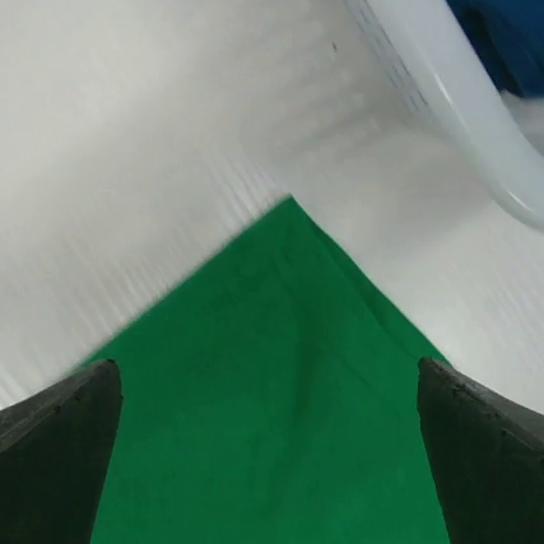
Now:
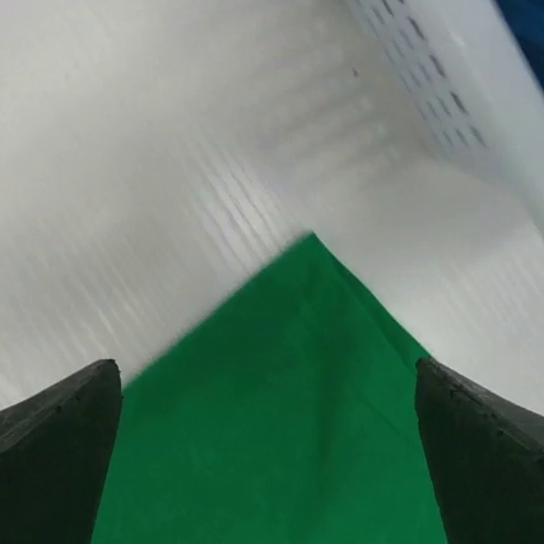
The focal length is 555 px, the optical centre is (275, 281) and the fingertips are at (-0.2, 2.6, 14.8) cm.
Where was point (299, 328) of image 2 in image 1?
[277, 286]
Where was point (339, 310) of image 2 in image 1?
[316, 268]
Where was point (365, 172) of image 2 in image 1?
[346, 141]
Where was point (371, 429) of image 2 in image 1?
[347, 388]
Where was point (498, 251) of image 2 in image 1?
[477, 219]
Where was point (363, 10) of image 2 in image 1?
out of view
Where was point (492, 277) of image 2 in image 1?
[470, 243]
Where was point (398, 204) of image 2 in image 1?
[376, 171]
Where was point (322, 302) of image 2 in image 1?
[300, 261]
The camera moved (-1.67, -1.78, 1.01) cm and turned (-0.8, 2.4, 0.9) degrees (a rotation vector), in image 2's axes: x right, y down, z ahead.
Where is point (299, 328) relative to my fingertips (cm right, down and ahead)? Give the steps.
Match in image 1: (277, 286)
Lens distortion: small
Without the rotation = (277, 286) rotated by (0.8, -2.4, -0.9) degrees = (254, 278)
Parallax in y = 278 - 328 = -50 px
Pixels from centre = 278 - 281 = -3 px
Depth = (focal length * move down - pixels from centre * move ahead) / parallax = (555 * (-1.78) - (-3) * 1.01) / (-50) = (-987.9 - (-3.03)) / (-50) = -984.87 / (-50) = 19.7 cm
Right of the camera = (x - centre x) * depth / focal length = (299 - 275) * 19.7 / 555 = 0.9 cm
Down from the camera = (y - centre y) * depth / focal length = (328 - 281) * 19.7 / 555 = 1.7 cm
Offset = (right, down, depth) - fingertips = (0.9, 1.7, 19.7) - (-0.2, 2.6, 14.8) = (1.1, -0.9, 4.9) cm
Between the fingers? no
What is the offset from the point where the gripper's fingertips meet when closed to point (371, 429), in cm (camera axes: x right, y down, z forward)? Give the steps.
Match in image 1: (347, 388)
Lens distortion: small
Without the rotation = (347, 388) rotated by (0.8, -2.4, -0.9) degrees = (325, 379)
Parallax in y = 379 - 429 = -50 px
Pixels from centre = 379 - 281 = 98 px
Depth = (focal length * move down - pixels from centre * move ahead) / parallax = (555 * (-1.78) - 98 * 1.01) / (-50) = (-987.9 - 98.98) / (-50) = -1086.88 / (-50) = 21.7 cm
Right of the camera = (x - centre x) * depth / focal length = (371 - 275) * 21.7 / 555 = 3.8 cm
Down from the camera = (y - centre y) * depth / focal length = (429 - 281) * 21.7 / 555 = 5.8 cm
Offset = (right, down, depth) - fingertips = (3.8, 5.8, 21.7) - (-0.2, 2.6, 14.8) = (4.0, 3.2, 6.9) cm
Between the fingers? no
